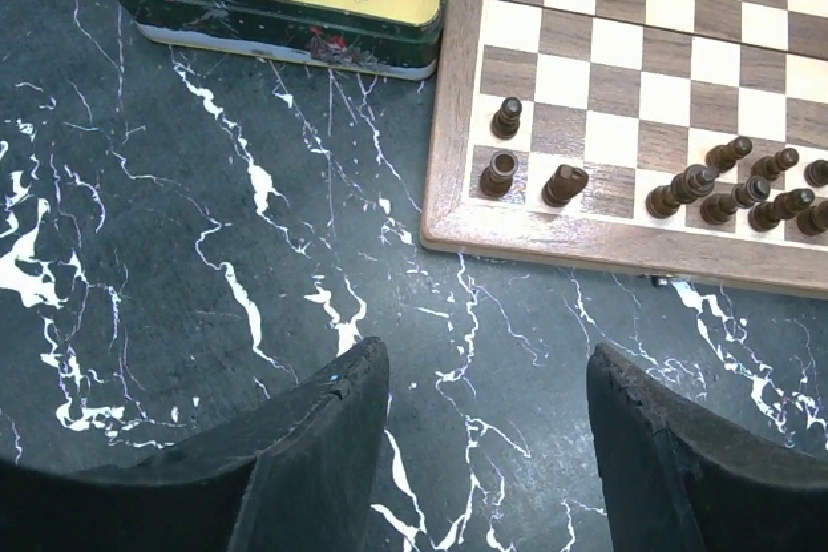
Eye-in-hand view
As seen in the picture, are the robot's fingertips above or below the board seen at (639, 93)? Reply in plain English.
In the picture, the robot's fingertips are below the board seen at (639, 93).
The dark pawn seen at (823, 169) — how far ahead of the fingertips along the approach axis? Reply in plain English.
Looks like 0.179m.
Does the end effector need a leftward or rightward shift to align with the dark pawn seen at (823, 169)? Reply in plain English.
Right, no doubt.
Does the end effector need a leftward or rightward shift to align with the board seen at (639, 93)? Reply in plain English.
Pretty sure it's right.
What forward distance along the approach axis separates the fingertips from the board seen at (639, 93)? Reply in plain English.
It's 0.213m.
